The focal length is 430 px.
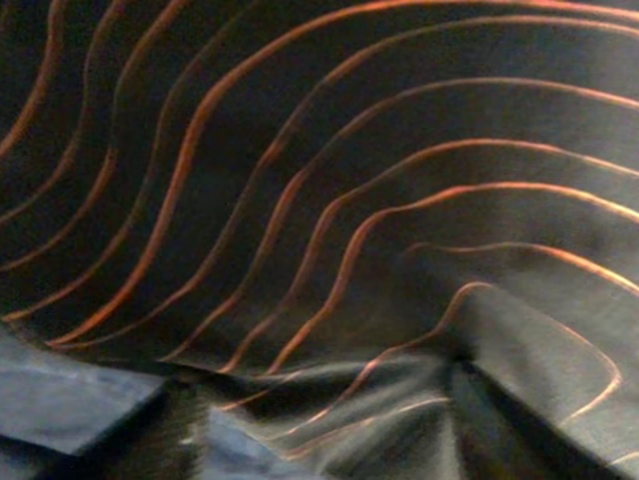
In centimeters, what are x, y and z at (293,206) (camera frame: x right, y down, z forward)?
(-0.4, -0.6, 7.3)

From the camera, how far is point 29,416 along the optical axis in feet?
0.324

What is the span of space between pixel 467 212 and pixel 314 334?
3.6cm

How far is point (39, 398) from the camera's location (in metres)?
0.096

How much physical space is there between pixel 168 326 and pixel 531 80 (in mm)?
75

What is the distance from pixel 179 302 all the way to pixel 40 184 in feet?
0.100

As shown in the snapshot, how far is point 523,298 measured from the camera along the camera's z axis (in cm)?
7.9

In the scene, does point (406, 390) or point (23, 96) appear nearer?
point (23, 96)

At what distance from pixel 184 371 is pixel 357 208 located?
0.048 m

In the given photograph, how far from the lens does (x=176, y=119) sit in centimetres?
6.6

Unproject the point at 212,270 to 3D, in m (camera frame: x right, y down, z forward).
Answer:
(-0.019, 0.005, 0.078)

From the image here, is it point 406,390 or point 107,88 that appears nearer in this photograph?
point 107,88

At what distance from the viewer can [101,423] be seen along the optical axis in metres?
0.100

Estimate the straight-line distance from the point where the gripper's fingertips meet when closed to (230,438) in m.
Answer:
0.025

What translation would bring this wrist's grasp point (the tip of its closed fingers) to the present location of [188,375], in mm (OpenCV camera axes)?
(-28, -7, -8)

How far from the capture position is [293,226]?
0.074 metres

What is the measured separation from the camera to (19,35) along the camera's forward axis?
0.063m

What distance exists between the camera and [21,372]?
9.3 centimetres

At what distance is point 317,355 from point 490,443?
0.034 m

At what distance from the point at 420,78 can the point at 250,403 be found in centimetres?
6.9

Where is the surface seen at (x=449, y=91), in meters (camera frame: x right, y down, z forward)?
(0.019, -0.022, 0.063)

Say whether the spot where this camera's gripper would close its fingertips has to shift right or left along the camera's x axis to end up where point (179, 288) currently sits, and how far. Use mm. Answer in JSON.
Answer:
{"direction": "left", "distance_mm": 27}

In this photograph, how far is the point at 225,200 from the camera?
7.3 cm
